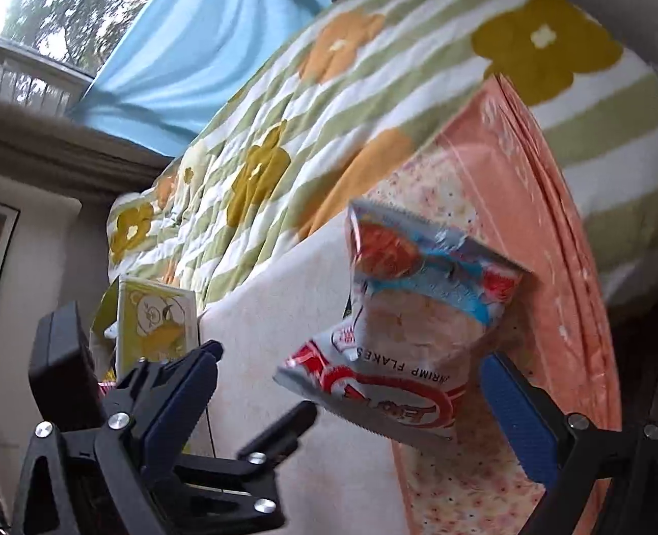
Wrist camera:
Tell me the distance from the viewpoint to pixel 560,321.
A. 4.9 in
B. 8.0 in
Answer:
A.
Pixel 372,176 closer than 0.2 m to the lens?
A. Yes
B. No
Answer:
B.
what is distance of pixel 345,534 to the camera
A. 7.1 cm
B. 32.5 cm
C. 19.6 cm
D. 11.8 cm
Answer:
C.
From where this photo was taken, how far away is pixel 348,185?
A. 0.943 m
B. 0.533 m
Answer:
B.
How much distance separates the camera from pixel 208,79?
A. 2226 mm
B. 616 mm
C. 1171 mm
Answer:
C.
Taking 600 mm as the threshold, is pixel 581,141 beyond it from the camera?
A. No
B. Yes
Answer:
A.
